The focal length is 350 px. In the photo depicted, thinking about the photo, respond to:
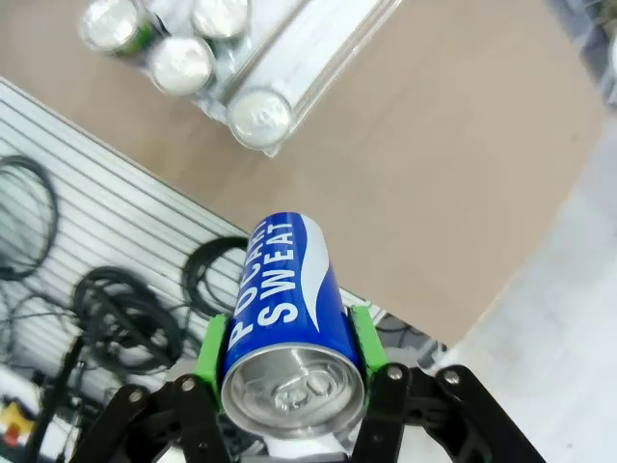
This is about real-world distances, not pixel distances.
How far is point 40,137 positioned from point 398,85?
0.573 m

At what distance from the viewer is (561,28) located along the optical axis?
41.1 cm

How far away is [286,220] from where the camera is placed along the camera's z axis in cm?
18.5

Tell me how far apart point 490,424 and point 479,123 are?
1.557ft

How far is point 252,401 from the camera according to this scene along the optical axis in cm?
11.3

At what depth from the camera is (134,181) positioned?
51.8 centimetres

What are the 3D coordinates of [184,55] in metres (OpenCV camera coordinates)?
(-0.095, -0.140, 0.231)

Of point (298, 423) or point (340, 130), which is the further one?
point (340, 130)

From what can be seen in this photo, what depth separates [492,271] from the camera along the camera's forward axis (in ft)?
1.811

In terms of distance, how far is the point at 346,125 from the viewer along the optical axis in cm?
41.6

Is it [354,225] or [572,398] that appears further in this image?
[572,398]

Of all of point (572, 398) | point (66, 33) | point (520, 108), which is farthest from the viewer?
point (572, 398)

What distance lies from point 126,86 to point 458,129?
1.424 ft

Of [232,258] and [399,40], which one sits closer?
[399,40]

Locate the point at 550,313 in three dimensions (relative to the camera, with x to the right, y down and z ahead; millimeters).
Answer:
(1117, 342, 1330)

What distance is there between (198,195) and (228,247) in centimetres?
18.3

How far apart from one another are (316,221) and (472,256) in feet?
0.890

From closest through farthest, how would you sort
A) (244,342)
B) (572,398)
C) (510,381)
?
1. (244,342)
2. (572,398)
3. (510,381)

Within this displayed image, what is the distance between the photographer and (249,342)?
10.8cm

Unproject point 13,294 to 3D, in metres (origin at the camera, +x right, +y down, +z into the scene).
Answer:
(-0.599, 0.111, 0.523)

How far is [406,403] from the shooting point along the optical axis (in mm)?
87

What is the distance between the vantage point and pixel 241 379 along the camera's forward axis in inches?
4.31

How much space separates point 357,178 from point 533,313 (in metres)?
1.469
